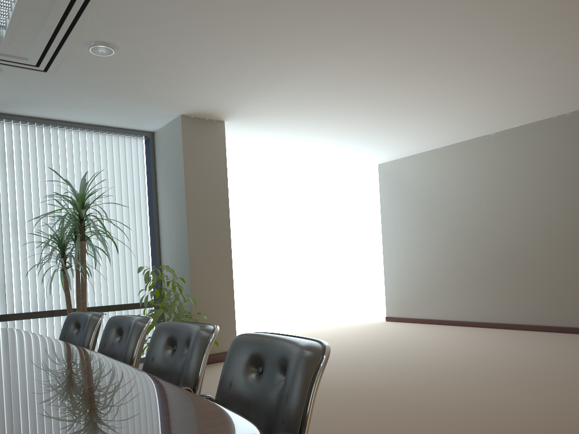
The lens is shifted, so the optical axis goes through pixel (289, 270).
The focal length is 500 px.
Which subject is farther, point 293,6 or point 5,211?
point 5,211

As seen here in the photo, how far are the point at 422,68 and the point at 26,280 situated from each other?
4.94 metres

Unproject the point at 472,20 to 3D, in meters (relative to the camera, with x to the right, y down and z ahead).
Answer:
(1.49, -2.02, 4.04)

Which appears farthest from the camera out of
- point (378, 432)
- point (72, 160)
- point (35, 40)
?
point (72, 160)

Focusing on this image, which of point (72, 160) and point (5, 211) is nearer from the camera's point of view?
point (5, 211)

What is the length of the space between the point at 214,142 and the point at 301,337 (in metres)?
4.84

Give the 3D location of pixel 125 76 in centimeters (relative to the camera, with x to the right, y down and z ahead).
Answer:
(-157, -185, 476)

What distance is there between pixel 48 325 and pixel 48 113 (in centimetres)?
246

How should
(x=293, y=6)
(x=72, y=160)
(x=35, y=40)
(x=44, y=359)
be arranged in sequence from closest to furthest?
1. (x=44, y=359)
2. (x=293, y=6)
3. (x=35, y=40)
4. (x=72, y=160)

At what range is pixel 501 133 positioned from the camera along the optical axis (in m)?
7.61

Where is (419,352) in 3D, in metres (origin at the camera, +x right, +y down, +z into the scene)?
(1.59, 1.01, 6.10)

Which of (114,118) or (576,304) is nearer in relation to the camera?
(114,118)

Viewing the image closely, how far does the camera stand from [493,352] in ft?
19.2

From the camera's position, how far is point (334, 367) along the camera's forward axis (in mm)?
5491

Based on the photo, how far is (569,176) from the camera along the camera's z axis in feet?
22.5

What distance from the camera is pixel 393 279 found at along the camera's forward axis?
9450 mm

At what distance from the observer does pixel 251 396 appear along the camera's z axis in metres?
1.89

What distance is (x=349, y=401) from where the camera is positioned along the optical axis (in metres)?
4.09

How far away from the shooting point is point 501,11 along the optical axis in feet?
12.9

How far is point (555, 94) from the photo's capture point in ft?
19.8

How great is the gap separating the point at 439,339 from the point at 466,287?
1.56 m

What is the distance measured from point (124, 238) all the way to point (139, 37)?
9.91 ft

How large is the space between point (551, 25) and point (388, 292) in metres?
5.93
